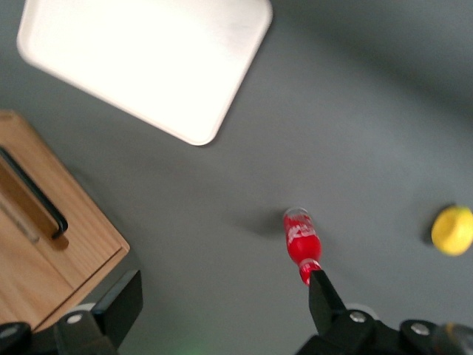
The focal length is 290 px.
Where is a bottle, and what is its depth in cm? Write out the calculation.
Position in the image: (300, 244)
Endpoints: (287, 252), (318, 238)
Apparent size = sqrt((318 - 287)^2 + (252 - 238)^2) = 34 px
Physical size: about 5.0 cm
Distance from the camera = focal length * physical size / apparent size = 290 * 5.0 / 34 = 42.6 cm
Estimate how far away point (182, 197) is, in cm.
55.3
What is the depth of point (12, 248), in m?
0.390
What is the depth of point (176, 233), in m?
0.573
